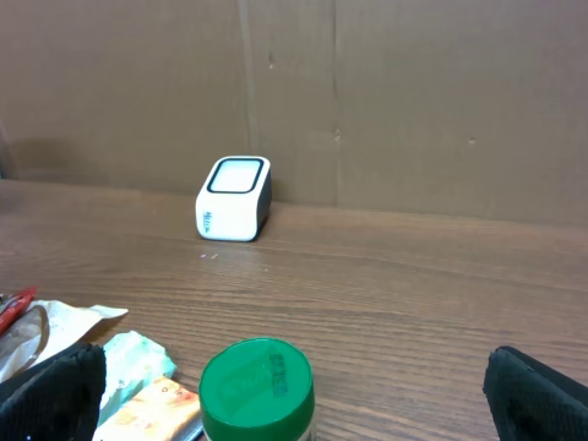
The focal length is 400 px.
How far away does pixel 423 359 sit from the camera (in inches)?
13.47

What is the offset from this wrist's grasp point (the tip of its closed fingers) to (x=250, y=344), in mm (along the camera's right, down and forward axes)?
(-28, 44, 157)

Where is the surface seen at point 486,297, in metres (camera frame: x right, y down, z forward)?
(0.204, 0.081, 0.415)

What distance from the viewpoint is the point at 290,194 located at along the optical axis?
684 mm

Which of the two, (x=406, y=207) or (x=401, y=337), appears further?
(x=406, y=207)

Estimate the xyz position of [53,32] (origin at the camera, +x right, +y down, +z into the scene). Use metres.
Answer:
(-0.445, -0.349, 0.733)

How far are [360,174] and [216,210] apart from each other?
9.15 inches

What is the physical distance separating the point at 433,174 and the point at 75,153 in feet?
2.353

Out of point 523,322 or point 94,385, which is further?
point 523,322

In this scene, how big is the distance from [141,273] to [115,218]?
0.210 m

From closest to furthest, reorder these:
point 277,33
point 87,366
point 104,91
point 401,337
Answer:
point 87,366 < point 401,337 < point 277,33 < point 104,91

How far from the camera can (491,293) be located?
421mm

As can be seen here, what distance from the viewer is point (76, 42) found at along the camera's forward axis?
72.1 cm

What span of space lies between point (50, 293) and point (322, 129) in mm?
430

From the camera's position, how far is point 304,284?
0.456m

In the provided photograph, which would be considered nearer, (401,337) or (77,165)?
(401,337)

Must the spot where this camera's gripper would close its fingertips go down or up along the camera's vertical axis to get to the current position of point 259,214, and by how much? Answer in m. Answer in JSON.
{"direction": "up", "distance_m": 0.042}

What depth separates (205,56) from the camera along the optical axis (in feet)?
2.095

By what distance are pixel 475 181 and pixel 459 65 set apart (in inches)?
6.42

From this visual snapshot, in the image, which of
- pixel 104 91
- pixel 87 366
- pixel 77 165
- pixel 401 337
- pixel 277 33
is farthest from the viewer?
pixel 77 165

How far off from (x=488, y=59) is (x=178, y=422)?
1.731 feet

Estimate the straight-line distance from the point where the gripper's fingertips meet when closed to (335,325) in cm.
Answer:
30.6

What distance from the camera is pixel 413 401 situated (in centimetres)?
30.4

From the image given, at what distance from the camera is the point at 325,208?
2.132ft

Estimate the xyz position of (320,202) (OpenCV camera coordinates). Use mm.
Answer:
(45, -30, 671)

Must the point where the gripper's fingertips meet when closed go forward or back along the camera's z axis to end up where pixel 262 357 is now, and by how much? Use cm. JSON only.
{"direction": "forward", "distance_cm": 14.7}

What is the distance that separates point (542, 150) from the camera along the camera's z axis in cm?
52.0
